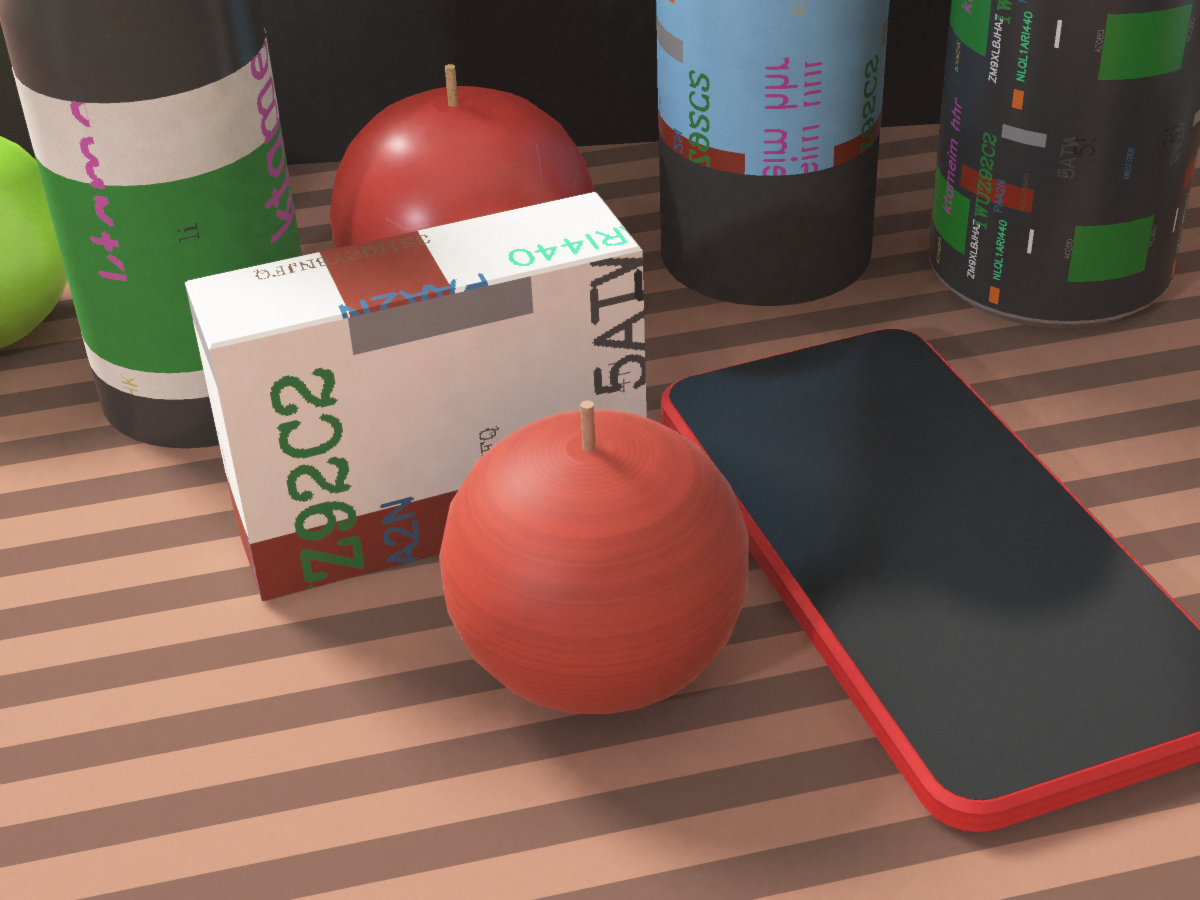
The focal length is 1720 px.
Prompt: Where along the depth axis is the box at x=407, y=375, counting from the camera?
Response: 36.1 cm.

Prompt: Along the viewing direction, how far away is the phone at x=949, y=578?
Response: 36.8 cm.

Prompt: Compared to point x=116, y=246, how much farther from the lens is point x=543, y=62?
Response: 13.6 cm.

Prompt: Can you tell if point x=946, y=489 is closer to the camera than point x=627, y=613?
Response: No.

Prompt: does point x=137, y=192 exceed 62 cm in distance from the camera
Response: No.

Prompt: Find out if point x=550, y=366 is farther than 20 cm from the camera
Response: Yes.

